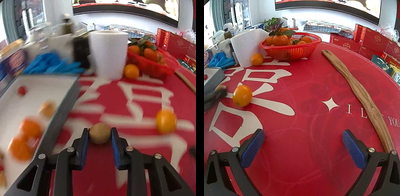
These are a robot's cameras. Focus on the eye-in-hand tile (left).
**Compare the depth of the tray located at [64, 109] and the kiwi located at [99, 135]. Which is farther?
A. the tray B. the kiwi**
A

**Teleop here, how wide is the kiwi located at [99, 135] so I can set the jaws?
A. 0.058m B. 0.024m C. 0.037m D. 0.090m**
B

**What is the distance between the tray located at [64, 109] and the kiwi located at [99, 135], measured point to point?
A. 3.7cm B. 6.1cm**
B

